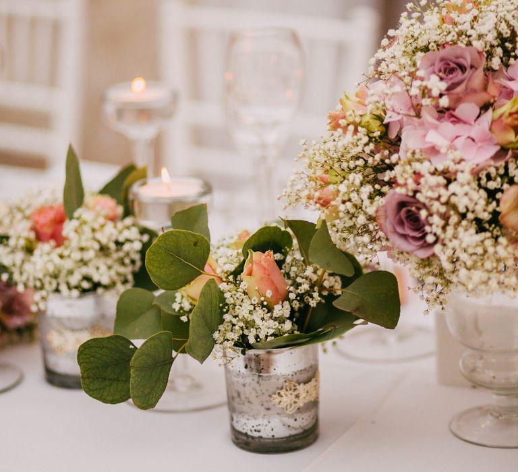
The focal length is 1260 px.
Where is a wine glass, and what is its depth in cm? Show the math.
Position in the image: (262, 99)
Opposite edges: (262, 220), (265, 29)
Size in the image = sqrt((265 - 262)^2 + (220 - 29)^2) = 191 px
Physical size ≈ 17.6 cm
Distance from the camera = focal length * physical size / size in the image = 1260 * 17.6 / 191 = 116.1 cm
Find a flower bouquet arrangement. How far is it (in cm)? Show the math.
Position in the image: (237, 313)
Opposite edges: (77, 353), (390, 275)
Size in the image = sqrt((390 - 77)^2 + (353 - 275)^2) = 323 px
Physical size ≈ 22.0 cm
Distance from the camera = focal length * physical size / size in the image = 1260 * 22.0 / 323 = 85.8 cm
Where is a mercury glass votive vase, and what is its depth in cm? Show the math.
Position in the image: (274, 398)
Opposite edges: (264, 452), (283, 348)
Size in the image = sqrt((283 - 264)^2 + (452 - 348)^2) = 106 px
Physical size ≈ 7.4 cm
Distance from the camera = focal length * physical size / size in the image = 1260 * 7.4 / 106 = 88.0 cm
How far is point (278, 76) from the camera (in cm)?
116.1
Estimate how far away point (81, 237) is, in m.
0.977
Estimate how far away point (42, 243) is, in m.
1.010
